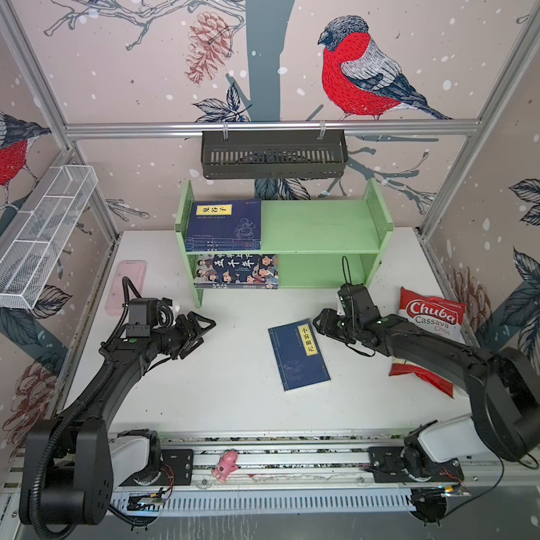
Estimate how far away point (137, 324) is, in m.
0.68
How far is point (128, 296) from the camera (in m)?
0.69
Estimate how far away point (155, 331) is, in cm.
72.6
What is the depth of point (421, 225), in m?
1.25
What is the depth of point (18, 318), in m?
0.79
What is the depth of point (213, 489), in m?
0.72
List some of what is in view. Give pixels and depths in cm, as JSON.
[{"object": "illustrated Chinese history book", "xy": [212, 271], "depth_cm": 92.3}, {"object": "pink pig toy", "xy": [228, 464], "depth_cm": 73.3}, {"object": "black hanging wire basket", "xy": [236, 155], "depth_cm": 107.7}, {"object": "aluminium mounting rail", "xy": [332, 463], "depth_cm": 75.9}]
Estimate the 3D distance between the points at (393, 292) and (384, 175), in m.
0.39
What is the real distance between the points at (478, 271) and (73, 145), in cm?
125.4
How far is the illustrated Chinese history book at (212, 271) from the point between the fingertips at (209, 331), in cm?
17.1
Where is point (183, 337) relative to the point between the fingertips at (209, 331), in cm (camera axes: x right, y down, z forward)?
-4.6, -0.8, -9.4
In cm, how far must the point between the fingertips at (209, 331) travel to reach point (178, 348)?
10.9
